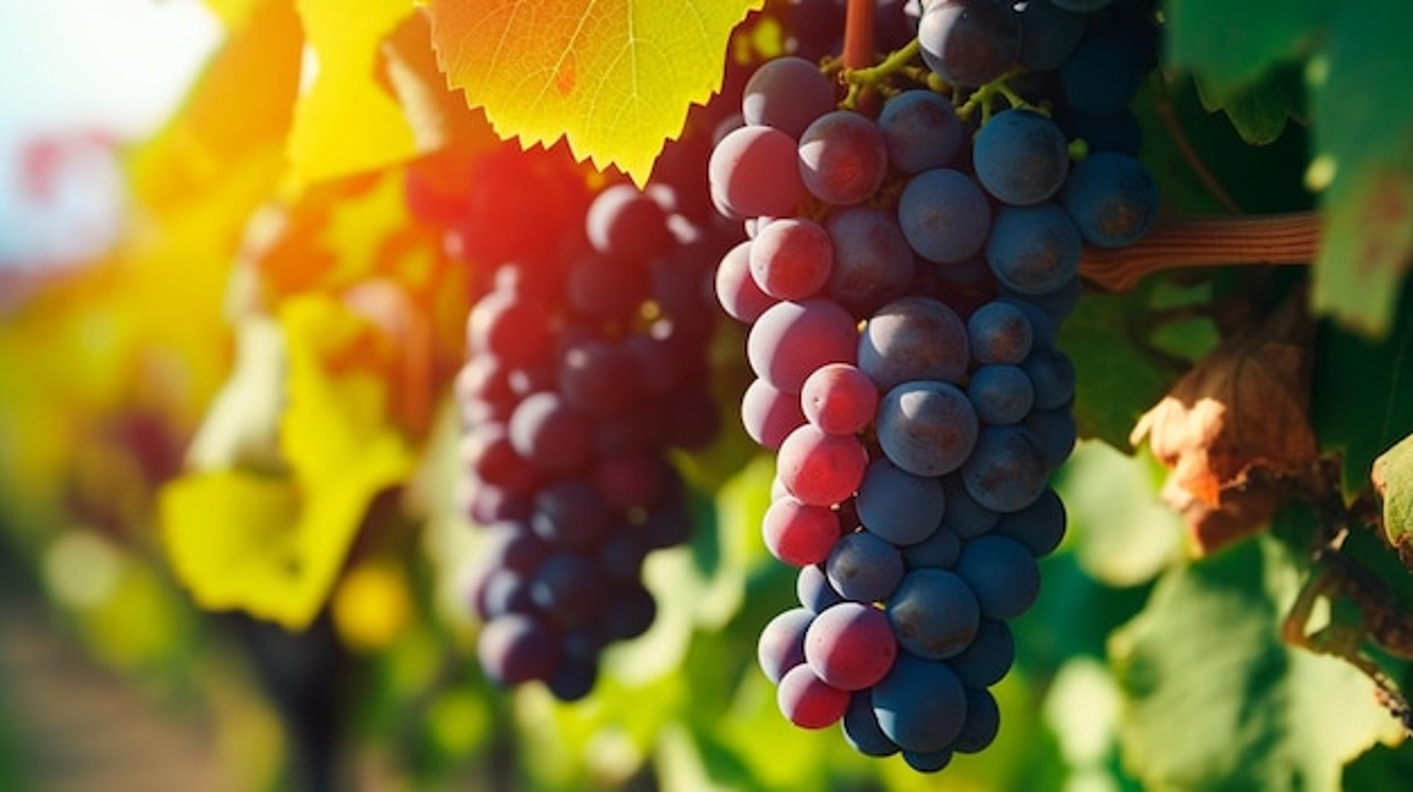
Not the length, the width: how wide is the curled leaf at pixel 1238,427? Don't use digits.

three centimetres

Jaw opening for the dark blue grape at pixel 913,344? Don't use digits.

two centimetres

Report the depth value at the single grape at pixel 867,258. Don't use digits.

forty centimetres

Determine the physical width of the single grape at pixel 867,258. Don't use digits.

two centimetres

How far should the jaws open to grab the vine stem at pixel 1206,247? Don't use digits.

one centimetre

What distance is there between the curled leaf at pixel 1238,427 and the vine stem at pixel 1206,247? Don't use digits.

three centimetres

